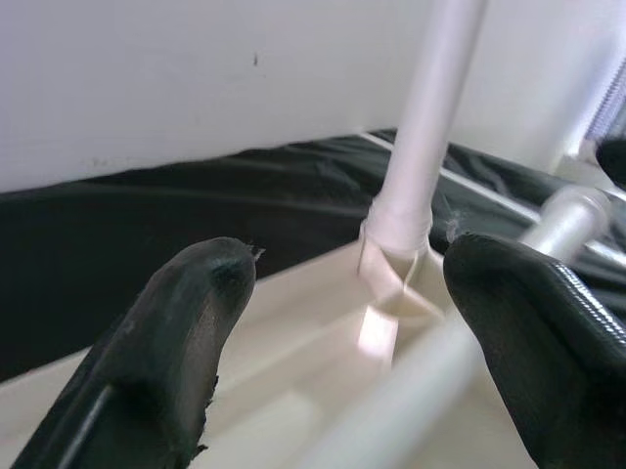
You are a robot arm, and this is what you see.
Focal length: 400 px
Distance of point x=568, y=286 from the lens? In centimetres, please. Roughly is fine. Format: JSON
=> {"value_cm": 7}
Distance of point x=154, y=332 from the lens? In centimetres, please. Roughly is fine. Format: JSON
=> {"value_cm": 6}
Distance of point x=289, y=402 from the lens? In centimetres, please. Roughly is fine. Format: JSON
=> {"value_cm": 20}
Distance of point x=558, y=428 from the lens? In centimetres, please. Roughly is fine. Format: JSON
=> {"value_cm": 6}
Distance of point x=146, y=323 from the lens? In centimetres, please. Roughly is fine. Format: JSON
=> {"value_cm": 6}
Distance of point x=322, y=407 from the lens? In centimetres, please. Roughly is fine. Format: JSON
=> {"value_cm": 20}
